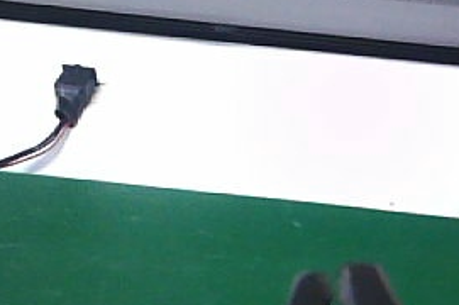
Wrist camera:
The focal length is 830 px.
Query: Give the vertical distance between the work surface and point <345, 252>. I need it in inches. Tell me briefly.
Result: It's 2.8 in up.
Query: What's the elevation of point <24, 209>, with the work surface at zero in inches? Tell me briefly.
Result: Its height is 2.8 in.
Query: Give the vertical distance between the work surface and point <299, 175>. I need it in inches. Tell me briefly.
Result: Its height is 0.0 in.
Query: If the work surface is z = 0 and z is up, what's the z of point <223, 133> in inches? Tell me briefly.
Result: It's 0.0 in up.
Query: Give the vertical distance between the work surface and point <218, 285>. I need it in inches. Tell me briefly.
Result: Its height is 2.8 in.
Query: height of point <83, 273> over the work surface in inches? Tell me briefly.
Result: It's 2.8 in up.
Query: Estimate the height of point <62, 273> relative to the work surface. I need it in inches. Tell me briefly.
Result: Its height is 2.8 in.
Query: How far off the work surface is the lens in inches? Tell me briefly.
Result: The camera is at 14.5 in.
